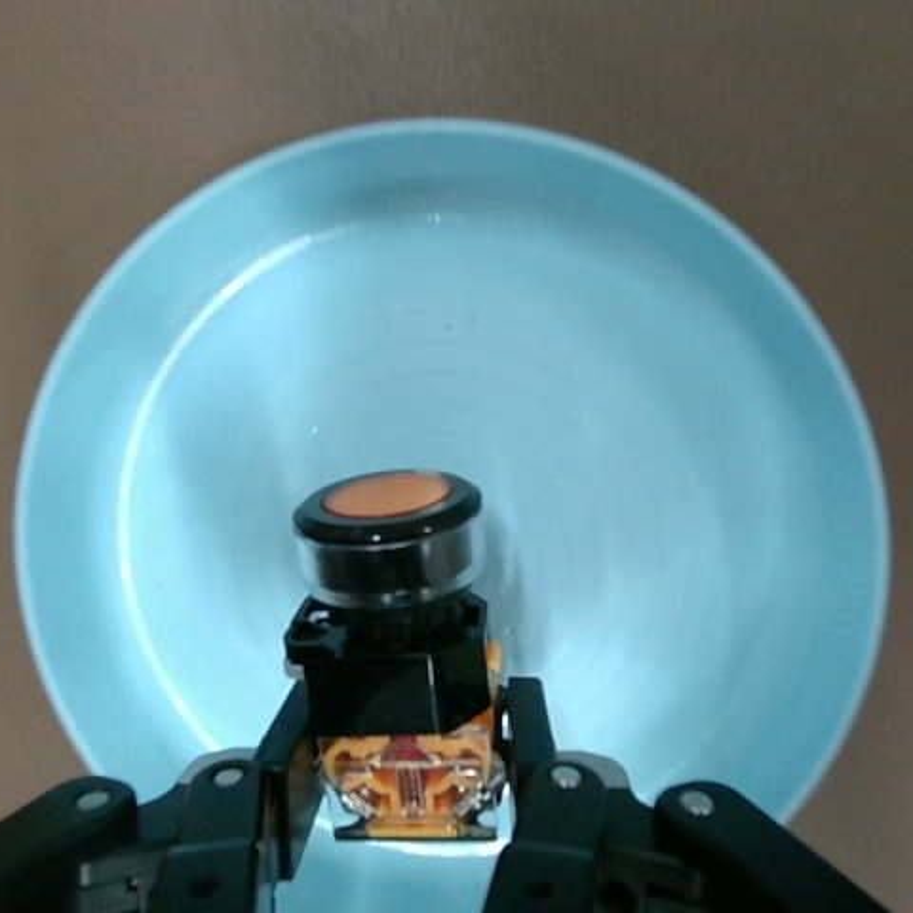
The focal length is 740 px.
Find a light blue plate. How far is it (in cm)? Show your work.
Position in the image: (491, 303)
Edge pixels: (25, 451), (879, 477)
Size in the image = √((879 − 25)² + (477 − 451)²) = 854 px
Actual size ≈ 18.0 cm
Depth = focal length × actual size ÷ size in the image = 740 × 18.0 ÷ 854 = 15.6 cm
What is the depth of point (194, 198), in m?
0.15
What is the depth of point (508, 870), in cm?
8.8
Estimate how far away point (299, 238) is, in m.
0.16
